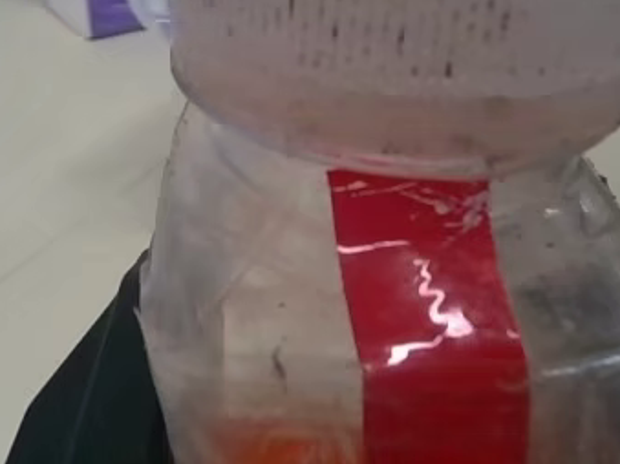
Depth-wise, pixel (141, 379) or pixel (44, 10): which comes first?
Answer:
Pixel (141, 379).
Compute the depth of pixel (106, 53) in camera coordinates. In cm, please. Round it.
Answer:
About 49 cm.
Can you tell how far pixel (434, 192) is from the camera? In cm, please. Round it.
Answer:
About 6 cm.
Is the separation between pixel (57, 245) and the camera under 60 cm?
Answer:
Yes.
